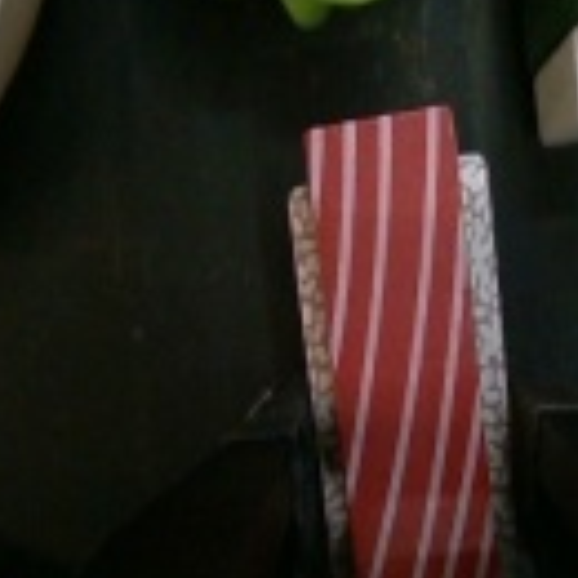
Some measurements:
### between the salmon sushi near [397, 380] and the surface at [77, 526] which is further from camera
The surface at [77, 526] is farther.

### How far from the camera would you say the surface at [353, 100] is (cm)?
Around 14.7 cm.

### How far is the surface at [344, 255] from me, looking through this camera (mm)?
The surface at [344, 255] sits about 114 mm away.

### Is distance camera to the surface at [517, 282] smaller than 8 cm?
no

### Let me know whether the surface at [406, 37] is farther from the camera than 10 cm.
yes

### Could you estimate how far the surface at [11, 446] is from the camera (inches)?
That's 5.8 in.

